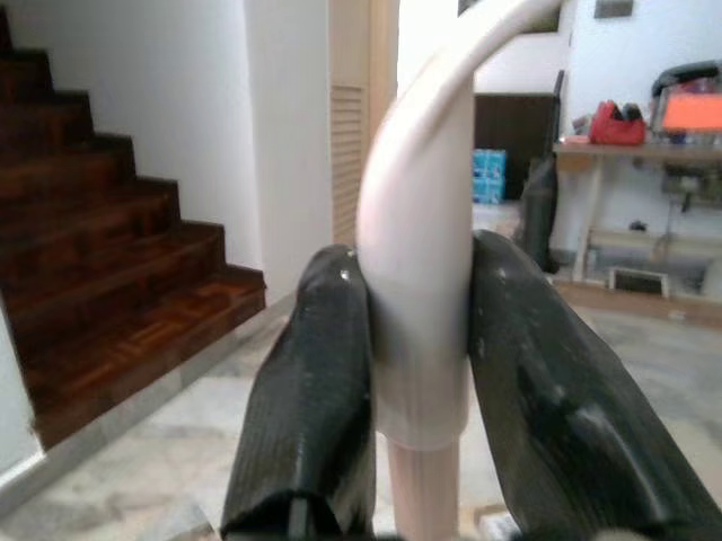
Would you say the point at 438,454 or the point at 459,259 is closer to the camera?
the point at 459,259

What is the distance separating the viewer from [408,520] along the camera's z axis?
112 millimetres

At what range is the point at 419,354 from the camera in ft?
0.274

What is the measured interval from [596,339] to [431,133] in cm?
3.8

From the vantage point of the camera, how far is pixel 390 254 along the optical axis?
2.95 inches

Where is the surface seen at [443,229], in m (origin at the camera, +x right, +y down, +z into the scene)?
(0.013, -0.005, 0.073)

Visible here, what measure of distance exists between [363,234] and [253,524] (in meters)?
0.048

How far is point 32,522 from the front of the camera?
944 millimetres

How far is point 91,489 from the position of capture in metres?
1.011

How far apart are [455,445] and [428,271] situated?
0.164 feet

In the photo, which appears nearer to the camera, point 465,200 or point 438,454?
point 465,200

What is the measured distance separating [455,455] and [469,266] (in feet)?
0.171

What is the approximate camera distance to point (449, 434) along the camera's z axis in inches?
3.84

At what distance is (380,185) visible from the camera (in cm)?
7.2

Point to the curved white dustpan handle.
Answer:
(421, 192)

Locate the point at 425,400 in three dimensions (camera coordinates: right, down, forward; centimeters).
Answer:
(1.3, 2.7, 9.0)

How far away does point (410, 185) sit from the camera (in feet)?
0.231
